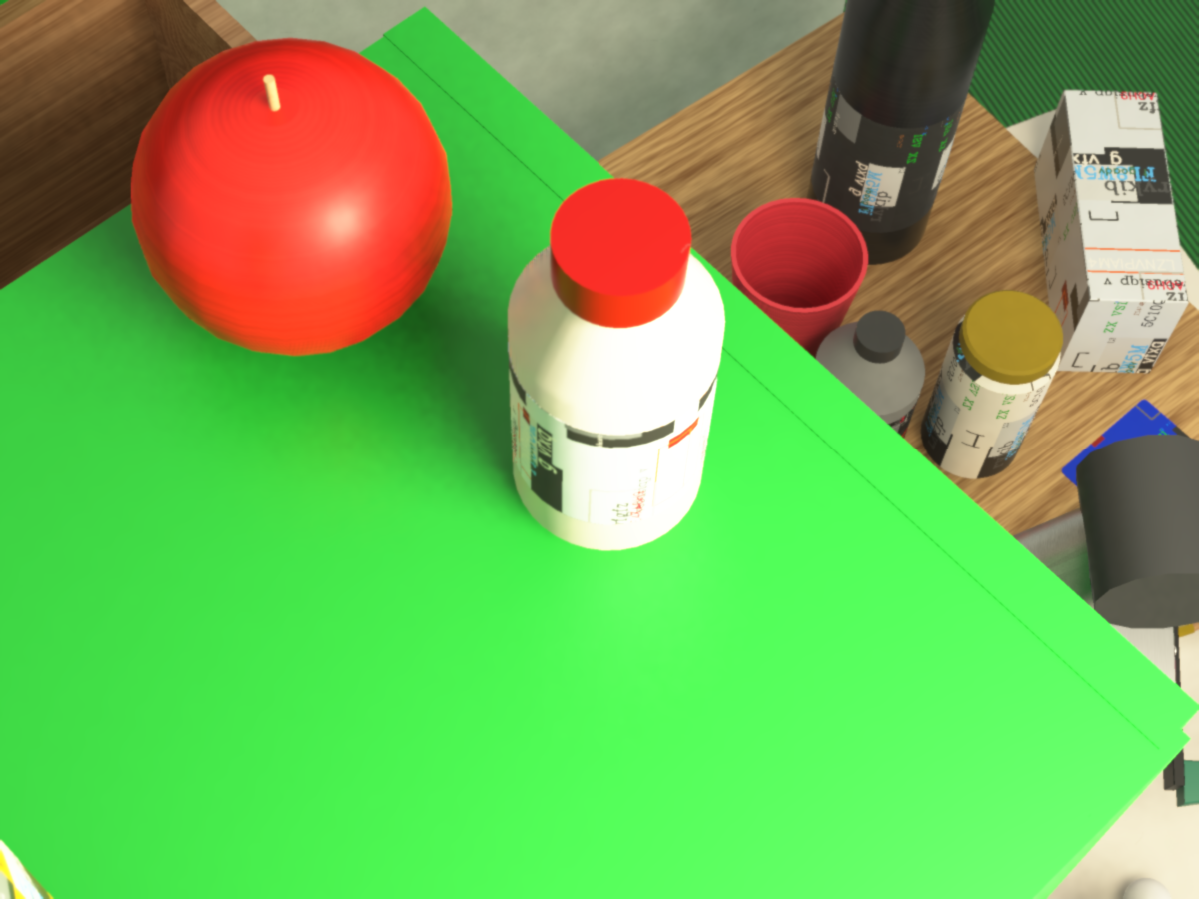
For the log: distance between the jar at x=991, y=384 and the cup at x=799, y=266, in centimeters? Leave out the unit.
17.9
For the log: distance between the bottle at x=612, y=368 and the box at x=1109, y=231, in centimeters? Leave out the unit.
89.8
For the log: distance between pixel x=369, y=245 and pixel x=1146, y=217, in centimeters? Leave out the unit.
89.6
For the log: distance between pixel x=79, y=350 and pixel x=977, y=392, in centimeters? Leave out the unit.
74.7
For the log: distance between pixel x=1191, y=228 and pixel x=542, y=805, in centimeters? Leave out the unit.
204.4
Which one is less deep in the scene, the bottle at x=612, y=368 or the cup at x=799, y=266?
bottle
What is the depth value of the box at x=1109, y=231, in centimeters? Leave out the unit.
123.2
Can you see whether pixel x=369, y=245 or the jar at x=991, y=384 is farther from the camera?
jar at x=991, y=384
